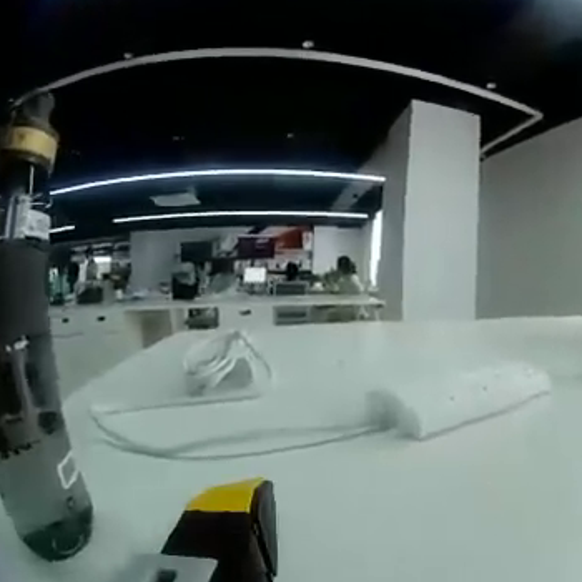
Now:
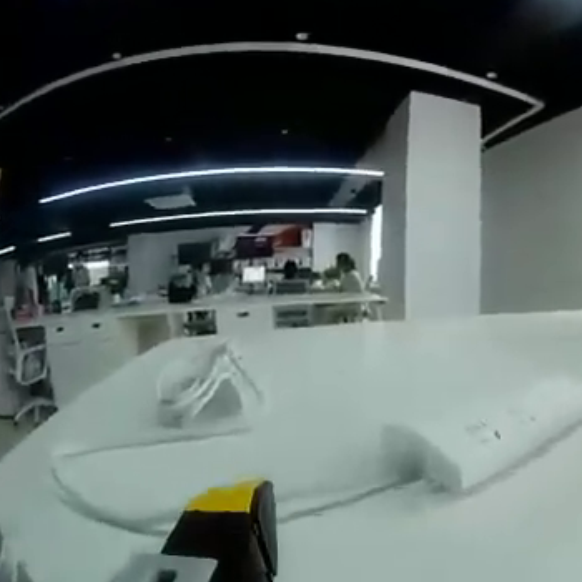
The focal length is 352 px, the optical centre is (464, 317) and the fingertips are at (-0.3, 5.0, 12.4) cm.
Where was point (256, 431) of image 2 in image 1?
[267, 397]
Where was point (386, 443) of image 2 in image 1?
[370, 403]
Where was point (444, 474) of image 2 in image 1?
[410, 425]
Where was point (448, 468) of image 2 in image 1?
[413, 421]
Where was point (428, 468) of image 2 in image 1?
[399, 420]
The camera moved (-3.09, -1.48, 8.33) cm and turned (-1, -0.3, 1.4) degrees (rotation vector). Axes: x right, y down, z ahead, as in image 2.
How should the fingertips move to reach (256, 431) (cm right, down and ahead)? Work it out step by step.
Same point in image 1: (267, 397)
Lens distortion: too large to triangulate
Estimated depth ≈ 27.1 cm
Right of the camera ≈ -19.1 cm
Down from the camera ≈ 10.4 cm
From the fingertips = (right, down, depth) − fingertips = (-19.1, 10.4, 27.1) − (-0.3, 5.0, 12.4) = (-18.8, 5.4, 14.7) cm
Would closing now pinch that exact spot? no
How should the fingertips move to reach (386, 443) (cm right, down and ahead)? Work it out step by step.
Same point in image 1: (370, 403)
Lens distortion: too large to triangulate
Estimated depth ≈ 28.2 cm
Right of the camera ≈ -6.6 cm
Down from the camera ≈ 10.7 cm
From the fingertips = (right, down, depth) − fingertips = (-6.6, 10.7, 28.2) − (-0.3, 5.0, 12.4) = (-6.3, 5.7, 15.8) cm
Would closing now pinch that exact spot? no
